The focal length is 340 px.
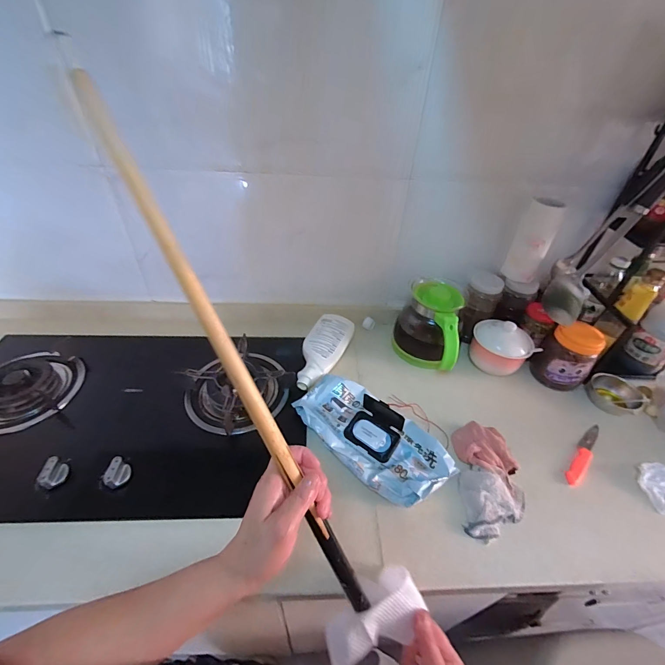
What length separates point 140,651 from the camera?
27.8 centimetres

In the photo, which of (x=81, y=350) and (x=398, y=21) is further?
(x=81, y=350)

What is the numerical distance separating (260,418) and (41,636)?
24.0 cm

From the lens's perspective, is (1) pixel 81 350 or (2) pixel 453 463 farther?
(1) pixel 81 350

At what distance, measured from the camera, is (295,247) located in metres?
0.801

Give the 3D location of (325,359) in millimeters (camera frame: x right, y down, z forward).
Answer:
(-16, 60, 745)

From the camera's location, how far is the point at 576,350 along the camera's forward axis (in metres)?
0.719

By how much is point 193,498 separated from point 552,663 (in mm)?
751

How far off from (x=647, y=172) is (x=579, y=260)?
0.180 metres

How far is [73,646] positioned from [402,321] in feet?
2.347

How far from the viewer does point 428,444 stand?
24.34 inches

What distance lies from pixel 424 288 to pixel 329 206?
28.2 cm

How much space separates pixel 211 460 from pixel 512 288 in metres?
0.828

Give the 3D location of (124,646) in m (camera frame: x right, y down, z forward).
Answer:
(-0.170, 0.257, 0.277)

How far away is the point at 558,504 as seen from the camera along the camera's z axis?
57.8cm

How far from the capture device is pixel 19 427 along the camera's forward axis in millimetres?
646

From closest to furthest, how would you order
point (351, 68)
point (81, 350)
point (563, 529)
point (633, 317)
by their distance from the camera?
point (563, 529) → point (351, 68) → point (633, 317) → point (81, 350)

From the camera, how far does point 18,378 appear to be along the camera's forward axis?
2.217 ft

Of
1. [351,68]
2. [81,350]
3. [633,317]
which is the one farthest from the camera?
[81,350]

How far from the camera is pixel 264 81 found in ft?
1.995

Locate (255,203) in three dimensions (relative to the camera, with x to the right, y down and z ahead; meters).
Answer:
(-0.164, -0.274, 0.723)

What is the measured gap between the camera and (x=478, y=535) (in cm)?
52.6
